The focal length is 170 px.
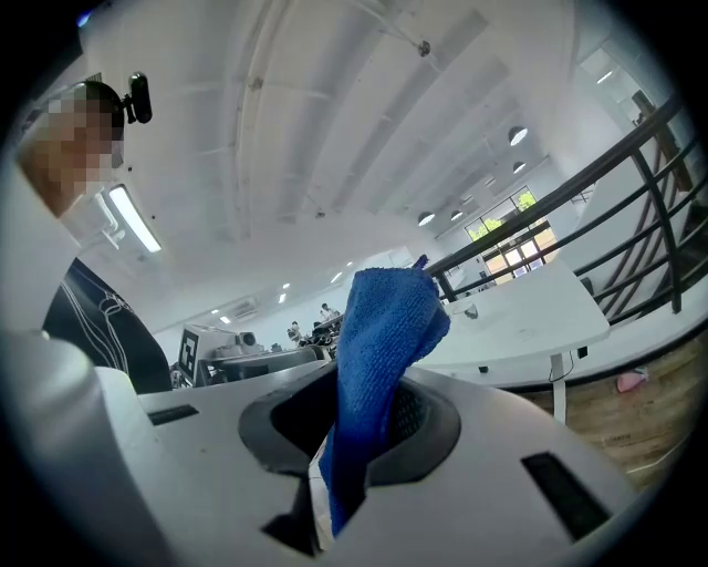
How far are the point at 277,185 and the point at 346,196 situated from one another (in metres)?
2.039

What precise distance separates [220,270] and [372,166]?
13.804 ft

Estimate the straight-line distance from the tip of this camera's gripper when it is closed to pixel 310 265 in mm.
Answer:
4199

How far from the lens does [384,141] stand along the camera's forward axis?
2.954m

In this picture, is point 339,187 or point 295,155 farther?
point 339,187

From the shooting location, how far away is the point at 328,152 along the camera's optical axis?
9.159ft

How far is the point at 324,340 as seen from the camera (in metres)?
2.230

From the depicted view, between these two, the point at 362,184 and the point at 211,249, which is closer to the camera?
the point at 211,249

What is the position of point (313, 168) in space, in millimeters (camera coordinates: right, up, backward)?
(-794, 2146, -2828)

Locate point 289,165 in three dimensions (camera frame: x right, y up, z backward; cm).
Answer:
(-117.4, 205.4, -253.9)

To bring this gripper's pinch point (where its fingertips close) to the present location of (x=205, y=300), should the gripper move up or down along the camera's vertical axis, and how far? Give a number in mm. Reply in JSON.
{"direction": "down", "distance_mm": 363}

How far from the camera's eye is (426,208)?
6.157 m

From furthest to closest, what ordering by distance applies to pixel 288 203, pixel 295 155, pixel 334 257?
pixel 334 257 → pixel 288 203 → pixel 295 155

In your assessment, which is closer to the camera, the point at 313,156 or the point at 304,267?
the point at 313,156

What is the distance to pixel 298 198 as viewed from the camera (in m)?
3.365

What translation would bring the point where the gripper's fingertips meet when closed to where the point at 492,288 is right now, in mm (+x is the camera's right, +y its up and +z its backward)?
(763, 7, -655)

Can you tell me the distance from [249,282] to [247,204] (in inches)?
64.38

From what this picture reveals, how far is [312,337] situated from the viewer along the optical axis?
2.344m

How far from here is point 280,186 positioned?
284.1cm

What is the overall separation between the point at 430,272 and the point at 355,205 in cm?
433.8

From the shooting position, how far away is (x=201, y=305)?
2.640m

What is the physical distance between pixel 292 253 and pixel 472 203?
6.867 m

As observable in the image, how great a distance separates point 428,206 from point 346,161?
4257 mm

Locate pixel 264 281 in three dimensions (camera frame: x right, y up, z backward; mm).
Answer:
(-2009, -39, -3469)

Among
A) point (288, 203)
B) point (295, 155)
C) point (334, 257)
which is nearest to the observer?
point (295, 155)

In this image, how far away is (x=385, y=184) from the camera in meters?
4.418

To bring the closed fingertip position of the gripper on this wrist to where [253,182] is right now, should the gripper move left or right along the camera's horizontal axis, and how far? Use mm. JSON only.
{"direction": "left", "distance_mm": 1770}
